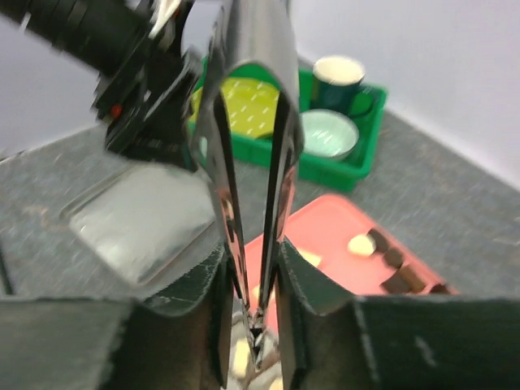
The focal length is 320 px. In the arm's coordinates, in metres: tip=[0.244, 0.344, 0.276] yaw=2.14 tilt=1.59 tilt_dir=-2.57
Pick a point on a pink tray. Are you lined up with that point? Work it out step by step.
Pink tray: at (322, 227)
Spot straight below the gripper: (248, 367)
Offset right in the image ≈ 0.105 m
Offset up in the image ≈ 0.188 m
Image right, in the arm's axes = (cos(yaw), sin(yaw)) = (cos(2.14), sin(2.14)) = (-0.539, 0.842)
Image up, in the arm's axes = (-sin(yaw), cos(yaw)) = (-0.842, -0.539)
Move = offset right × image right + offset up × image up = 0.105 × (-0.539, 0.842) + 0.188 × (-0.842, -0.539) = (-0.215, -0.013) m
Target = tip + move = (0.244, 0.344) + (-0.215, -0.013) = (0.029, 0.331) m
Distance to move = √((-0.215)² + (-0.013)²) = 0.215 m
Lined up (within 0.02 m)? 0.215 ≥ 0.02, so no
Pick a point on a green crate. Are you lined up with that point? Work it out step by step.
Green crate: at (338, 175)
Spot straight below the gripper: (248, 367)
Offset right in the image ≈ 0.132 m
Offset up in the image ≈ 0.258 m
Image right, in the arm's axes = (cos(yaw), sin(yaw)) = (cos(2.14), sin(2.14)) = (-0.539, 0.842)
Image up, in the arm's axes = (-sin(yaw), cos(yaw)) = (-0.842, -0.539)
Move = offset right × image right + offset up × image up = 0.132 × (-0.539, 0.842) + 0.258 × (-0.842, -0.539) = (-0.288, -0.028) m
Target = tip + move = (0.244, 0.344) + (-0.288, -0.028) = (-0.044, 0.316) m
Distance to move = √((-0.288)² + (-0.028)²) = 0.289 m
Lined up (within 0.02 m)? 0.289 ≥ 0.02, so no
